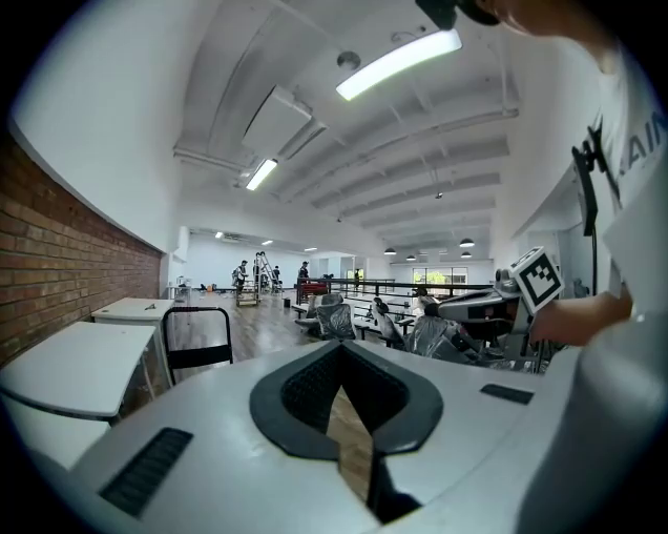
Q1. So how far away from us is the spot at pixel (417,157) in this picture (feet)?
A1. Close to 9.0 feet.

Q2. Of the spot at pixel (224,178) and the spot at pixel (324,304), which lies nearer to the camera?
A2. It's the spot at pixel (324,304).

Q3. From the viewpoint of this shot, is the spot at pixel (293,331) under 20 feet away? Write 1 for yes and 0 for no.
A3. 1

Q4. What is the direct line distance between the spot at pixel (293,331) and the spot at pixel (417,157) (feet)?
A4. My estimate is 14.5 feet.

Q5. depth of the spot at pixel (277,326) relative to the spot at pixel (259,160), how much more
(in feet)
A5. Estimated 3.7 feet.

